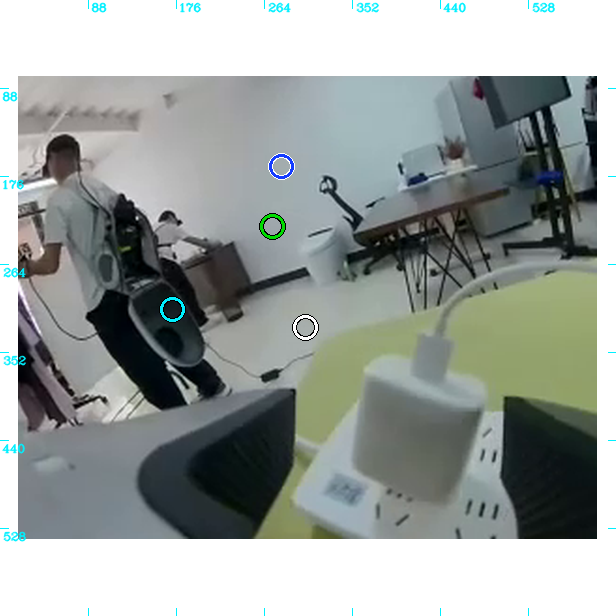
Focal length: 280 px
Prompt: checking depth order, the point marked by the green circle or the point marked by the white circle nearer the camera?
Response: The point marked by the white circle.

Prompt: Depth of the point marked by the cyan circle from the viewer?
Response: Around 5 ft.

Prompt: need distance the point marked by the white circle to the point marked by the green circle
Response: Estimated: 5 ft.

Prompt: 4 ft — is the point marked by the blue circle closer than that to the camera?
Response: Nope.

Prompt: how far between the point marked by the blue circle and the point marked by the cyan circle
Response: About 7 ft, straight-line.

